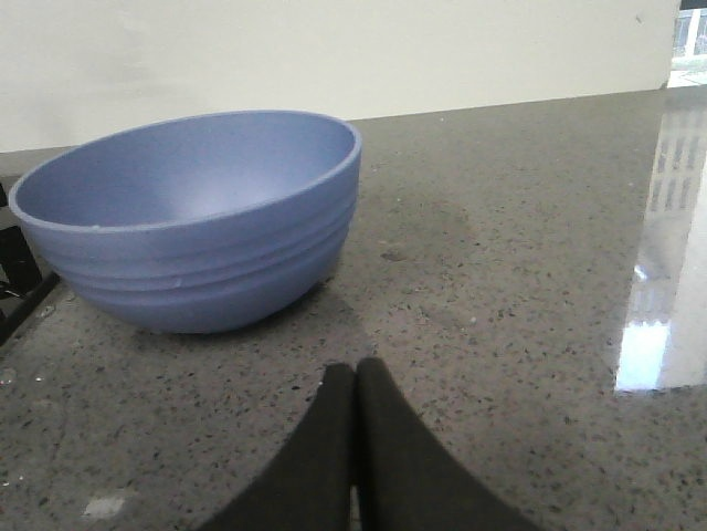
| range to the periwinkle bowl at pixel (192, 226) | 0.18 metres |
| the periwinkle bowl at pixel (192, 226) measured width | 0.12 metres |
